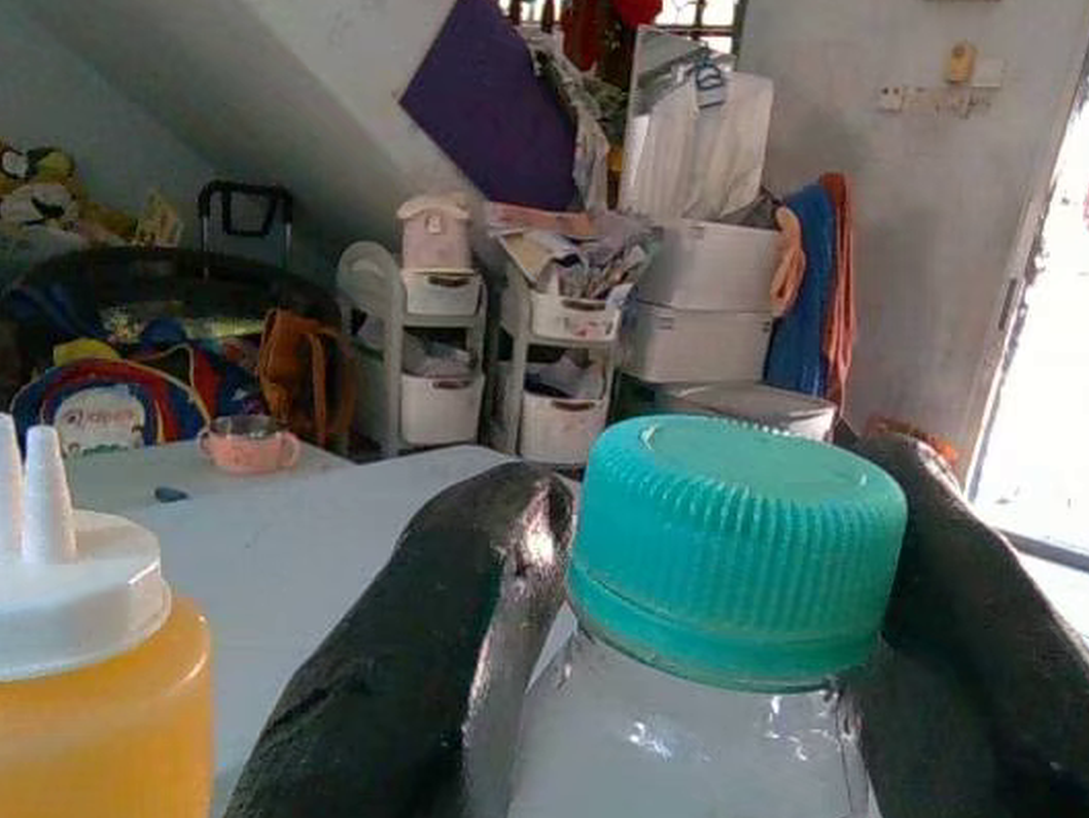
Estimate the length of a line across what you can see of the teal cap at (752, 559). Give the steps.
True size ≈ 2.8 cm
Edge pixels: (578, 521), (890, 590)
Size in pixels = √((890 − 578)² + (590 − 521)²) = 320 px
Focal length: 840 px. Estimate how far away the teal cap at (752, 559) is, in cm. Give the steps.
Depth = focal length × true size / size in pixels = 840 × 2.8 / 320 = 7.3 cm
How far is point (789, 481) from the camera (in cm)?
7.3
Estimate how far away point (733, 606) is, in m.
0.068
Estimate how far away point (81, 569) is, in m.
0.133
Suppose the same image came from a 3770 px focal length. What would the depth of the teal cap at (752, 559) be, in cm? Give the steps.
Depth = focal length × true size / size in pixels = 3770 × 2.8 / 320 = 33.0 cm
